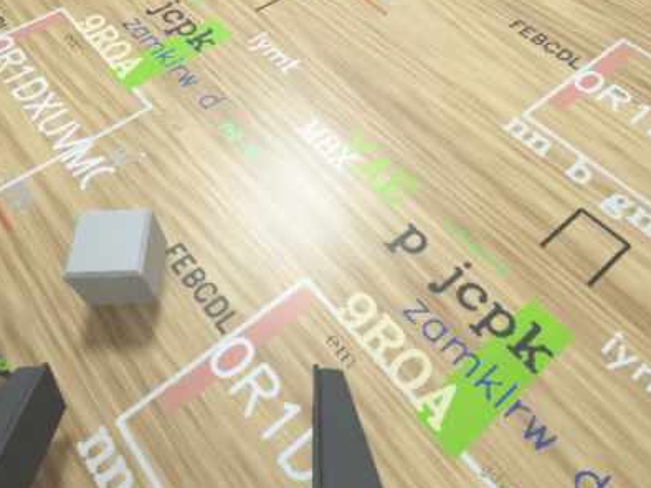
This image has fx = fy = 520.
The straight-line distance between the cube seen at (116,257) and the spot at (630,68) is 0.202 m.
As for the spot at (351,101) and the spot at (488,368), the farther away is the spot at (351,101).
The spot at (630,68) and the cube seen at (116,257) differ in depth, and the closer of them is the cube seen at (116,257).
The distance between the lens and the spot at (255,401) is 0.142 m.
